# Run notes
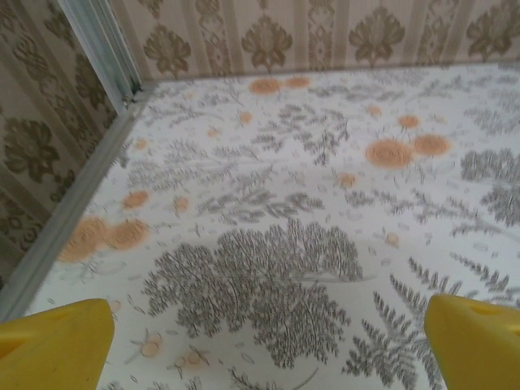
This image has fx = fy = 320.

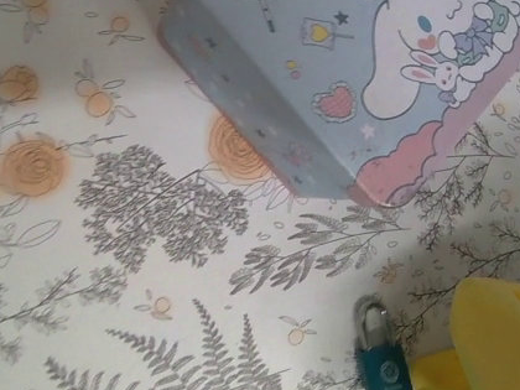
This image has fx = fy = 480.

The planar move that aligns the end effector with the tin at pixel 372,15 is 6.7 cm to the right and 2.7 cm up.
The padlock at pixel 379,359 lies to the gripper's right.
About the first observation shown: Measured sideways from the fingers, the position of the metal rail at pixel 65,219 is 19.2 cm to the left.
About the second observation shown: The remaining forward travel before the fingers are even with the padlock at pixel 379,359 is 10.3 cm.
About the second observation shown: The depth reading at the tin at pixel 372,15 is 19.6 cm.
